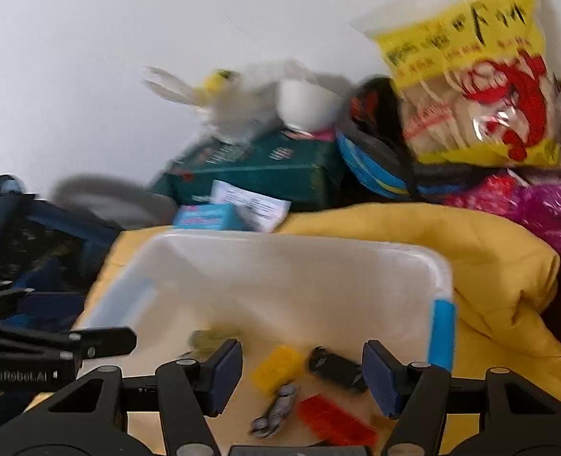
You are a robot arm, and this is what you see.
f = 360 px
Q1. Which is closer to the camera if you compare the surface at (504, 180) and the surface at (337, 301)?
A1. the surface at (337, 301)

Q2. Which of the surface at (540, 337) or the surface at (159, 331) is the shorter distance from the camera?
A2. the surface at (540, 337)

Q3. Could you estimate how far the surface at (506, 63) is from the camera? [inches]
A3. 12.6 inches

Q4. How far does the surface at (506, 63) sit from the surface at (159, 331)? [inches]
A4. 18.9 inches

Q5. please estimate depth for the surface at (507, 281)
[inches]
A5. 10.8 inches

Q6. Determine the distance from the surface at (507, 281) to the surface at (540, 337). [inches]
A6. 2.5 inches

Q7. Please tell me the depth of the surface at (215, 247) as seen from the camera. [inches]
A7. 12.9 inches

